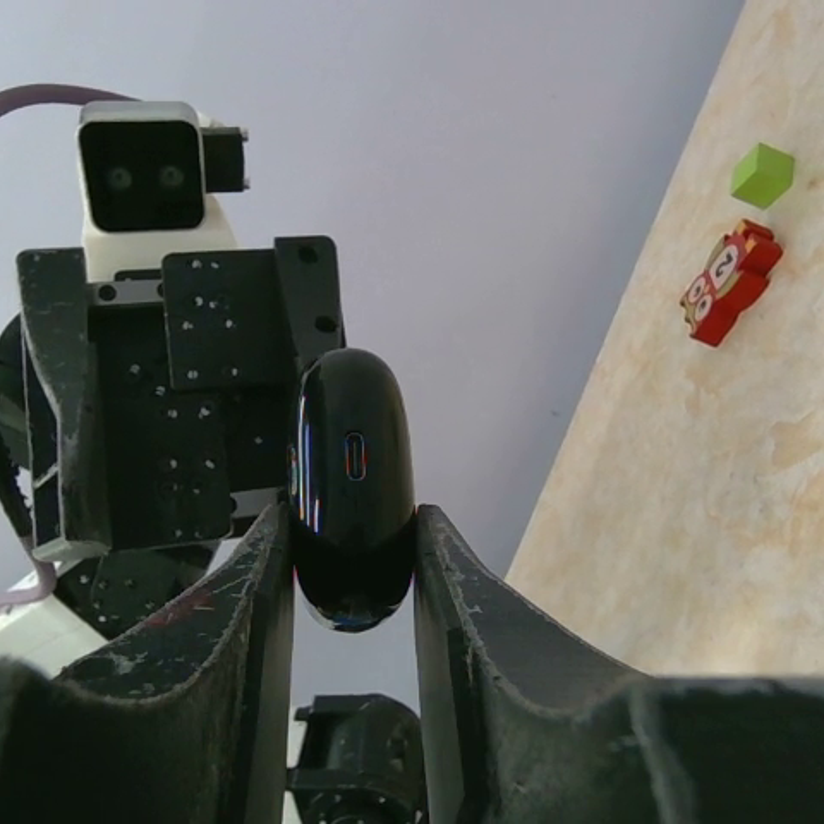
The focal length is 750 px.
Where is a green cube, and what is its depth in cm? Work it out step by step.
Pixel: (763, 179)
Endpoints: (737, 165), (788, 187)
Size in the image = sqrt((788 - 737)^2 + (187 - 165)^2) = 56 px
True size: about 3.3 cm
Distance = focal length * true size / size in the image = 750 * 3.3 / 56 = 44.2 cm
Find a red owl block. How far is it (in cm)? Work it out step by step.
Pixel: (732, 282)
Endpoints: (691, 334), (768, 231)
Size in the image = sqrt((768 - 691)^2 + (334 - 231)^2) = 129 px
True size: about 7.4 cm
Distance = focal length * true size / size in the image = 750 * 7.4 / 129 = 43.0 cm
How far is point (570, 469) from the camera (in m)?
0.647
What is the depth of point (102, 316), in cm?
25.5
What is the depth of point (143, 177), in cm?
26.6
